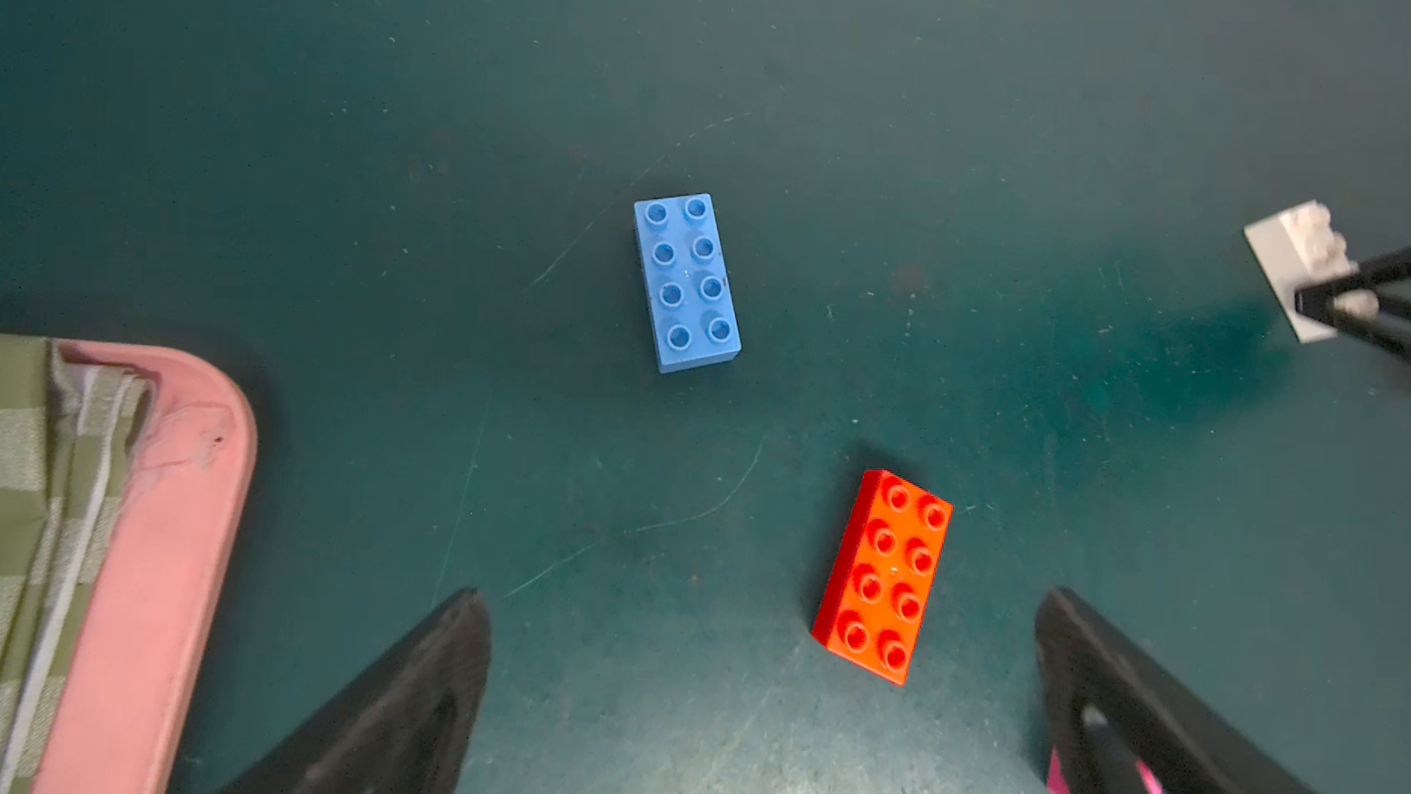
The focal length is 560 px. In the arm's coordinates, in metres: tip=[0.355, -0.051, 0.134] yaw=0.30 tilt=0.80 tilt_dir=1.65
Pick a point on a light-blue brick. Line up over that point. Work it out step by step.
Light-blue brick: at (685, 284)
Where the gripper would land: (691, 565)
Error right in the picture ≈ -0.007 m
Error up in the picture ≈ 0.098 m
Picture right, in the arm's axes = (cos(yaw), sin(yaw)) = (cos(0.30), sin(0.30)) = (0.955, 0.296)
Picture up, in the arm's axes = (-sin(yaw), cos(yaw)) = (-0.296, 0.955)
Move = error right * picture right + error up * picture up = -0.007 * (0.955, 0.296) + 0.098 * (-0.296, 0.955) = (-0.036, 0.092) m
Target = tip + move = (0.355, -0.051) + (-0.036, 0.092) = (0.319, 0.041) m
Distance to move = sqrt((-0.036)^2 + 0.092^2) = 0.099 m
Lined up before the move (within 0.02 m)? 0.099 >= 0.02, so no
